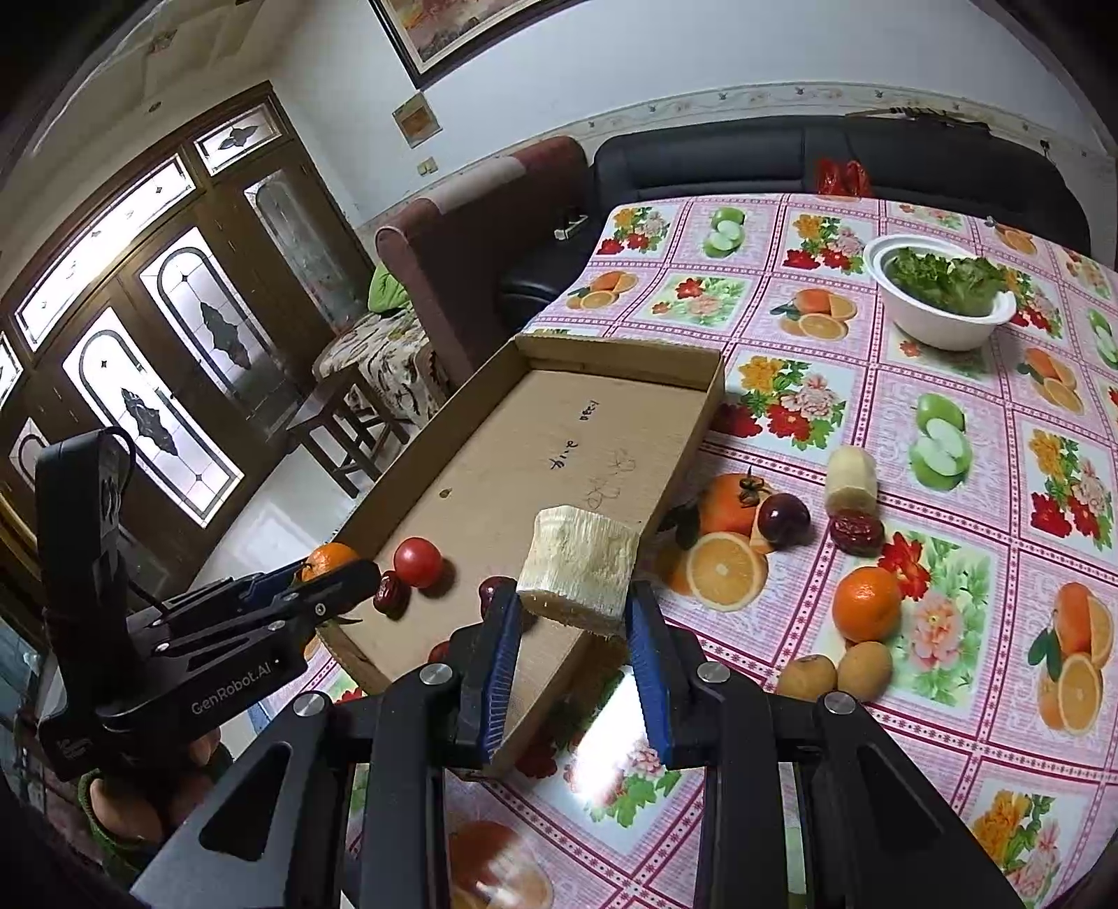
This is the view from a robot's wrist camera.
Pretend the robot grabs the mandarin and brings it to the pale sugarcane chunk. Does the gripper carry it left or right in the frame? Format: JSON
Answer:
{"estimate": "left"}
Given the dark plum, is the pale sugarcane chunk left or right of it in the image? Format: JSON
Answer:
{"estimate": "left"}
in this photo, which way does the date have to slide to end up at the pale sugarcane chunk: right or left? Format: JSON
Answer:
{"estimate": "left"}
Quick one: the pale sugarcane chunk narrower than 1 centimetre? Format: JSON
Answer:
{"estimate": false}
Would a robot that picked up the persimmon and carried it to the pale sugarcane chunk need to move it farther from the camera or closer to the camera? Format: JSON
Answer:
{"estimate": "closer"}
